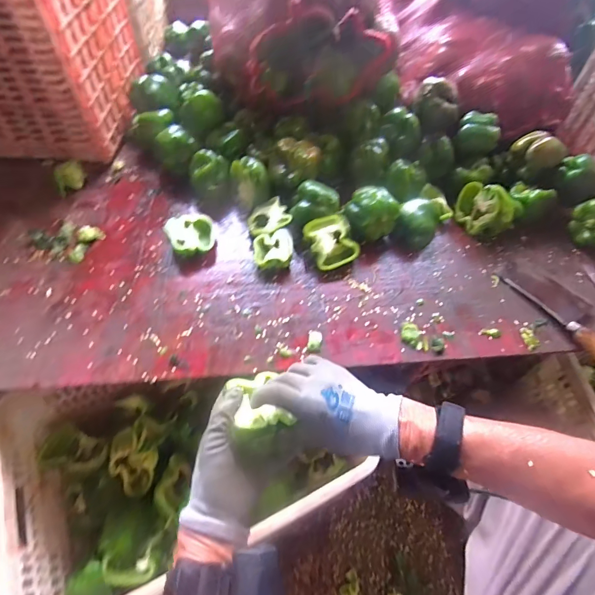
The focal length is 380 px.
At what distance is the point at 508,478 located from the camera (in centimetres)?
32.9

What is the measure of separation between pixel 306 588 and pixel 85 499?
1.409 ft

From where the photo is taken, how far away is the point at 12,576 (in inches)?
18.26

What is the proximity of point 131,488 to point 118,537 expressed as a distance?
7.1 cm

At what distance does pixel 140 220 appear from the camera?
738 millimetres

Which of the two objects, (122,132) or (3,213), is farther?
(122,132)

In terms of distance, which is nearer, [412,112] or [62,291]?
[62,291]

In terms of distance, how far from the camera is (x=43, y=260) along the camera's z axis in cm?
66.0

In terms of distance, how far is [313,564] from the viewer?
0.721 metres

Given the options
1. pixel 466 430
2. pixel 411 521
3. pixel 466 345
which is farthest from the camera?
pixel 411 521

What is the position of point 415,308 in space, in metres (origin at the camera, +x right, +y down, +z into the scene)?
(0.203, 0.018, 0.650)

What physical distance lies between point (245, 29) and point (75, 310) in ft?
1.999

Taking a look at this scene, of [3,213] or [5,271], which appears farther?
[3,213]

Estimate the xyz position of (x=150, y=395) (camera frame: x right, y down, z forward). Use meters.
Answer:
(-0.281, 0.188, 0.723)

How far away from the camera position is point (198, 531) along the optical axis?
31.8 centimetres

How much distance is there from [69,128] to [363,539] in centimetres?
101.0

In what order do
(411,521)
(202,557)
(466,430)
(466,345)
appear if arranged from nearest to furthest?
(202,557) < (466,430) < (466,345) < (411,521)

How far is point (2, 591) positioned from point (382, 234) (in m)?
0.743

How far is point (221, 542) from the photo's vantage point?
1.041 feet

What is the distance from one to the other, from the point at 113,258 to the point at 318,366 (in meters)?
0.466

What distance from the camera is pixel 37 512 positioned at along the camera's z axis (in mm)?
579

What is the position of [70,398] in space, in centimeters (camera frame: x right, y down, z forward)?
(-39.5, 17.6, 65.8)

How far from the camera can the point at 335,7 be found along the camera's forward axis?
70.3 centimetres
